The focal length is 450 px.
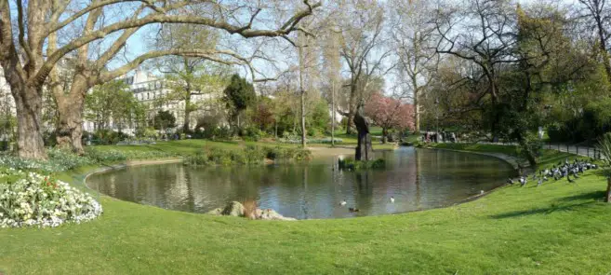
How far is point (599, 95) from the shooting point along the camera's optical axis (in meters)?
29.4

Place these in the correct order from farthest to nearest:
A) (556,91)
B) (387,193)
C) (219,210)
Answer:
1. (556,91)
2. (387,193)
3. (219,210)

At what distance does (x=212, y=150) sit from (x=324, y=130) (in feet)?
123

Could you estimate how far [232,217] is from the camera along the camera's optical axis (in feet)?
35.9

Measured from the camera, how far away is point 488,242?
737 cm

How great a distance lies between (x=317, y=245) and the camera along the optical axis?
7637 millimetres

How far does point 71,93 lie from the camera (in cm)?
2464

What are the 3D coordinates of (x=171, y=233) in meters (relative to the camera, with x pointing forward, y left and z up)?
(8.46, 2.52, -1.80)

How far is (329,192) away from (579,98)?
75.1 ft

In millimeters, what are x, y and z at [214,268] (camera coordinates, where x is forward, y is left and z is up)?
(6387, 1295, -1850)

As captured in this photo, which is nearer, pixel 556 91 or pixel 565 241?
pixel 565 241

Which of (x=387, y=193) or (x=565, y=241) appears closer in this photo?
(x=565, y=241)

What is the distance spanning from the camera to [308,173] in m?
25.0

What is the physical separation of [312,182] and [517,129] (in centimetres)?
1068

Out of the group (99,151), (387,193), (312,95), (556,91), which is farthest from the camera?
(312,95)

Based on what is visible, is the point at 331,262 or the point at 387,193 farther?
the point at 387,193

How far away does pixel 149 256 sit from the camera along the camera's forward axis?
6.82m

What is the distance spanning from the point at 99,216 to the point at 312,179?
534 inches

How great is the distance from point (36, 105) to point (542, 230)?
745 inches

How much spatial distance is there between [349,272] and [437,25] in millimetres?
22277

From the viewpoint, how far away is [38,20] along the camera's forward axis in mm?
19031

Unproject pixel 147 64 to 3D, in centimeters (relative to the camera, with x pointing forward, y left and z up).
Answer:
(4541, 1597, 733)

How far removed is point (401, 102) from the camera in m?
61.6
